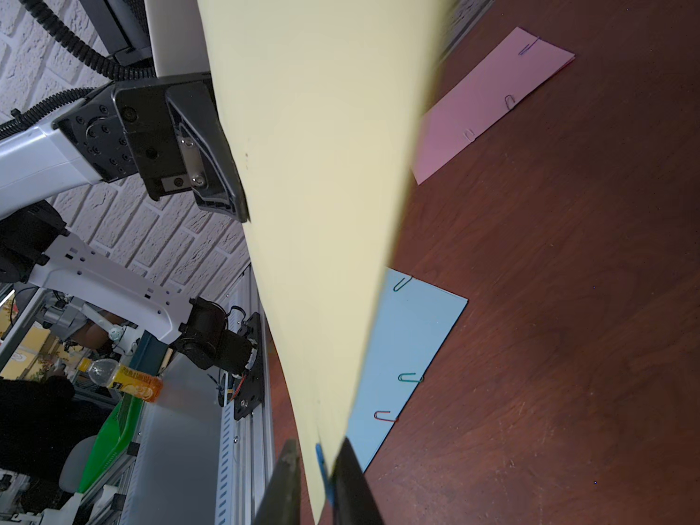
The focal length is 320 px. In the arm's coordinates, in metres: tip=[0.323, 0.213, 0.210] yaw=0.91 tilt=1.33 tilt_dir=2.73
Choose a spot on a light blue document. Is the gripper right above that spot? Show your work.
Light blue document: pixel (410, 341)
Going straight down, the gripper lands at: (323, 457)
Error right in the image ~ -0.063 m, after correcting for the viewing angle (in raw pixels, the point is right of the landing spot)
Error up in the image ~ 0.158 m
Image right, in the arm's axes = (cos(yaw), sin(yaw)) = (cos(0.91), sin(0.91)) = (0.614, 0.790)
Image up, in the arm's axes = (-sin(yaw), cos(yaw)) = (-0.790, 0.614)
Move = error right * image right + error up * image up = -0.063 * (0.614, 0.790) + 0.158 * (-0.790, 0.614) = (-0.164, 0.047) m
Goal = tip + move = (0.323, 0.213) + (-0.164, 0.047) = (0.159, 0.260) m
Length of the move = sqrt((-0.164)**2 + 0.047**2) = 0.171 m
Lined up (within 0.02 m)? 0.171 >= 0.02, so no
